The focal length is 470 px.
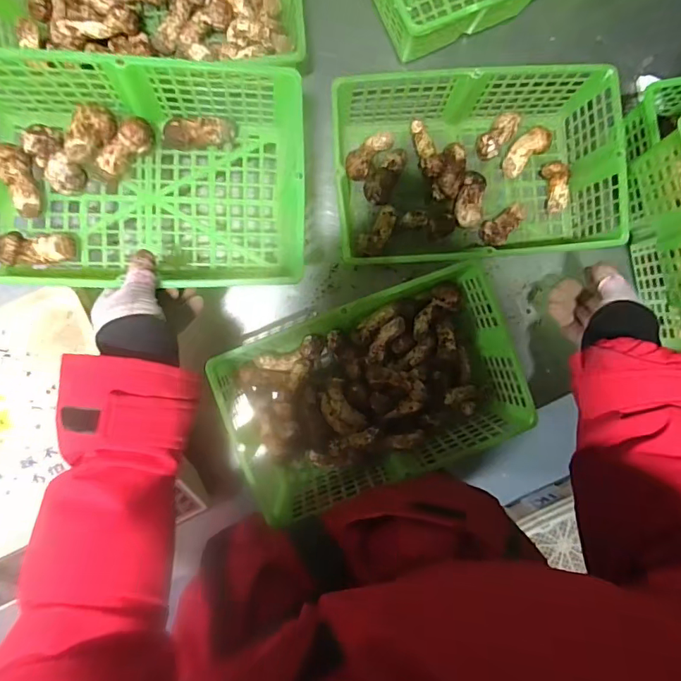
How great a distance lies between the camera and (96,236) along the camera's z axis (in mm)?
539

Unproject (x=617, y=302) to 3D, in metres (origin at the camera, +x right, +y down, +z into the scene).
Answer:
(0.282, -0.039, 0.481)

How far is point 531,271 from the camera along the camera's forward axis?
0.654 metres

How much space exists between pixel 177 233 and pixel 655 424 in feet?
1.681

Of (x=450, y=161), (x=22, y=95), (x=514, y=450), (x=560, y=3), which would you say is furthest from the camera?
(x=514, y=450)

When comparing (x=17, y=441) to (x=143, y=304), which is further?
(x=17, y=441)

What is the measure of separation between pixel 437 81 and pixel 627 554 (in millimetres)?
536

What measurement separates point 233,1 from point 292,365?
48.1 centimetres

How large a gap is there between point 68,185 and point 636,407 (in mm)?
598

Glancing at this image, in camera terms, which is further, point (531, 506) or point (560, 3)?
point (531, 506)

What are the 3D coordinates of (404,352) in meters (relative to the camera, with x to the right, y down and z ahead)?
(0.082, 0.015, 0.607)

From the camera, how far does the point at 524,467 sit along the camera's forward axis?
125.0 cm

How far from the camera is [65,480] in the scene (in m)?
0.338

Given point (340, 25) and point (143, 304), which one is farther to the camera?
point (340, 25)

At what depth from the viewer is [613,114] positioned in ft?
1.884

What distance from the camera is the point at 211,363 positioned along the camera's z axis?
0.527 metres

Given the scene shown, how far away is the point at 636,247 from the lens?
653 mm

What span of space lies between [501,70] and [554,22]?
203 millimetres

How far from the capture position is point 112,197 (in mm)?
540

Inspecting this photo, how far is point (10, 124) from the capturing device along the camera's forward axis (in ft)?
1.727

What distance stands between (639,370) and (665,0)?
24.77 inches

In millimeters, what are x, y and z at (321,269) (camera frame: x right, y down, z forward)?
(-25, -95, 634)

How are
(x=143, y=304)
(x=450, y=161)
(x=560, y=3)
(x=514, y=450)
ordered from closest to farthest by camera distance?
1. (x=143, y=304)
2. (x=450, y=161)
3. (x=560, y=3)
4. (x=514, y=450)
